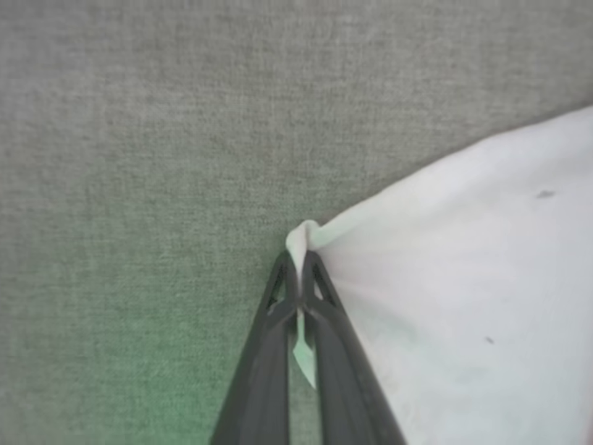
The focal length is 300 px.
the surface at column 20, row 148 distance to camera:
9 centimetres
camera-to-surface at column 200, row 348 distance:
10 centimetres
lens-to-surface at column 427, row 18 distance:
9 centimetres
